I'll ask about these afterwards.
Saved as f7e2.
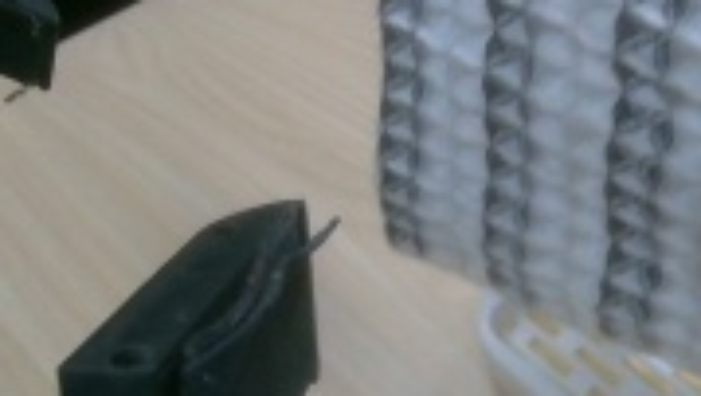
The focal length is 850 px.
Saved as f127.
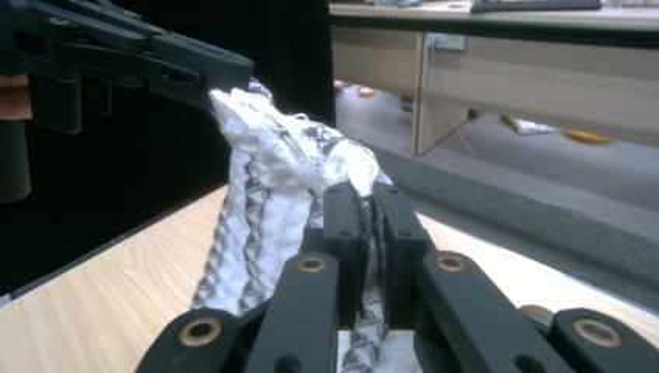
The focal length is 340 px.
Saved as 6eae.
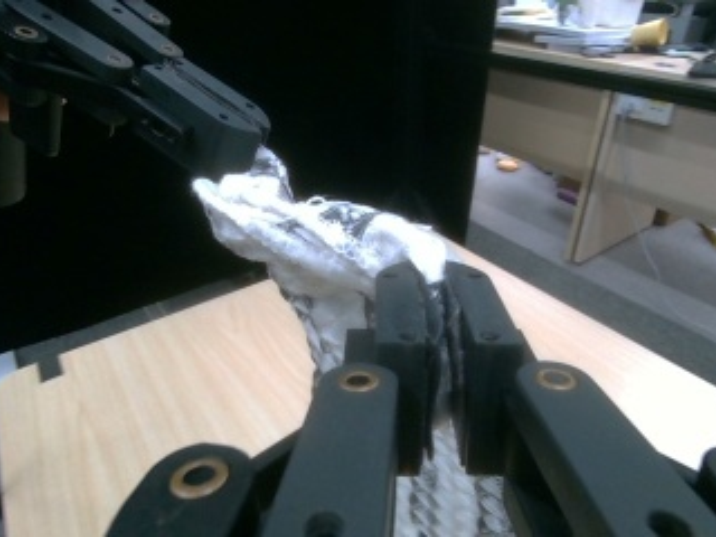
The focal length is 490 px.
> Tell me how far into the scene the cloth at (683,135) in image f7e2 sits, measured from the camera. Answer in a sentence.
The cloth at (683,135) in image f7e2 is at a depth of 6 inches.
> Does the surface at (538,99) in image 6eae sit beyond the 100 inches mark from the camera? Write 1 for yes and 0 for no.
0
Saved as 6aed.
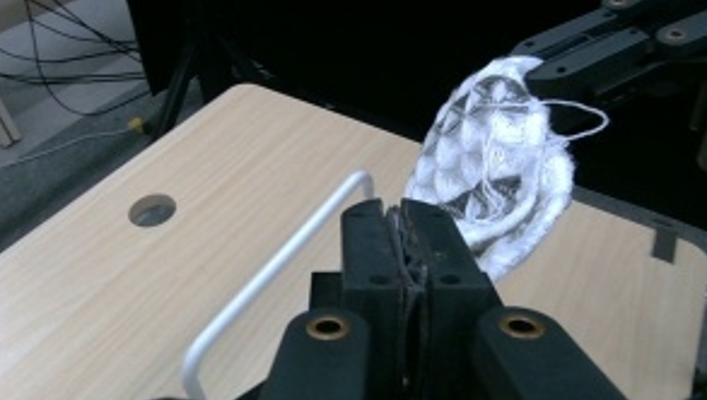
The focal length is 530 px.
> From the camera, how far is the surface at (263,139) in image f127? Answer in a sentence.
Along the camera's viewing axis, the surface at (263,139) in image f127 is 4 inches out.
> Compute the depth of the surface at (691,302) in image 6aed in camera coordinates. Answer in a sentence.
The z-distance from the camera to the surface at (691,302) in image 6aed is 19 inches.
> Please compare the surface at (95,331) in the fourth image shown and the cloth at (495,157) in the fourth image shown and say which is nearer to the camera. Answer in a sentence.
Between the surface at (95,331) in the fourth image shown and the cloth at (495,157) in the fourth image shown, the one closer to the camera is the cloth at (495,157) in the fourth image shown.
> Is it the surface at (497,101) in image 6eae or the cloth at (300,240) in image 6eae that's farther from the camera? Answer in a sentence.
Depth comparison of the surface at (497,101) in image 6eae and the cloth at (300,240) in image 6eae: the farther is the surface at (497,101) in image 6eae.
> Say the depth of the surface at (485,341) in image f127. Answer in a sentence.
Measured from the camera, the surface at (485,341) in image f127 is 2 inches away.
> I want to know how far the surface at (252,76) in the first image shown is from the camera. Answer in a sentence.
The estimated depth of the surface at (252,76) in the first image shown from the camera is 20 inches.
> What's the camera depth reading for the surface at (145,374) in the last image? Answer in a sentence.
The camera's distance to the surface at (145,374) in the last image comes out to 17 inches.
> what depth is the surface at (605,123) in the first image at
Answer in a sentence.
From the lens, the surface at (605,123) in the first image is about 7 inches away.
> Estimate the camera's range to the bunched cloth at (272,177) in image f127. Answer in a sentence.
The image puts the bunched cloth at (272,177) in image f127 at a depth of 4 inches.
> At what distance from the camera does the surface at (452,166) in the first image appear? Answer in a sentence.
The camera is separated from the surface at (452,166) in the first image by 9 inches.
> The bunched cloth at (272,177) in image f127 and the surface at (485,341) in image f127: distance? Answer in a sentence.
A straight line from the bunched cloth at (272,177) in image f127 to the surface at (485,341) in image f127 would be 3 inches long.
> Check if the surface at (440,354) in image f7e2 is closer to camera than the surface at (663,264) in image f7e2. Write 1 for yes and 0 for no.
0
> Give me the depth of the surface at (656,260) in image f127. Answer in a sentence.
The range from the camera to the surface at (656,260) in image f127 is 46 inches.
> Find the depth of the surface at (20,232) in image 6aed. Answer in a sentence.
The surface at (20,232) in image 6aed sits 53 inches from the camera.
